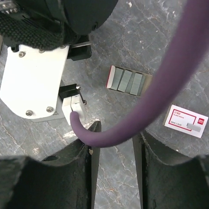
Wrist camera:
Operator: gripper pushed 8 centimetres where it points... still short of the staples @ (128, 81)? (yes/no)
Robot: yes
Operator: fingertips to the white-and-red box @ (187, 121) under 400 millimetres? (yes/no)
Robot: yes
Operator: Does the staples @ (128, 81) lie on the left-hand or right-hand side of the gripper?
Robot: That's right.
